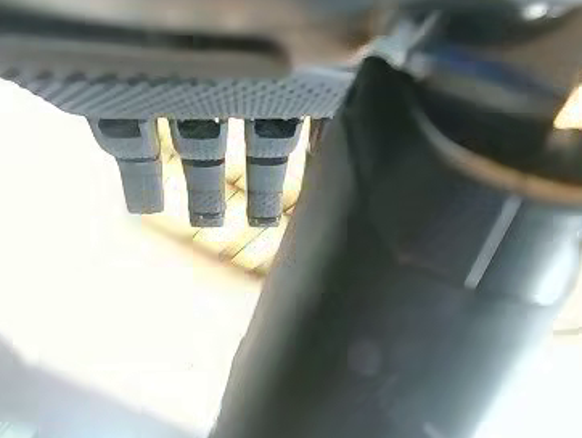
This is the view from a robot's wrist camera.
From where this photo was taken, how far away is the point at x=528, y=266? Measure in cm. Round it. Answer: around 5 cm
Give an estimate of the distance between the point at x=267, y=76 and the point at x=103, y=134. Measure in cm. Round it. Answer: around 6 cm
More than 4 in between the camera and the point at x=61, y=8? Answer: nope
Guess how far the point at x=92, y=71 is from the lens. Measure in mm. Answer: around 65 mm
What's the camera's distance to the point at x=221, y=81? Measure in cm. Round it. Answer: around 7 cm
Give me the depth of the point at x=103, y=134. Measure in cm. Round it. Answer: around 12 cm
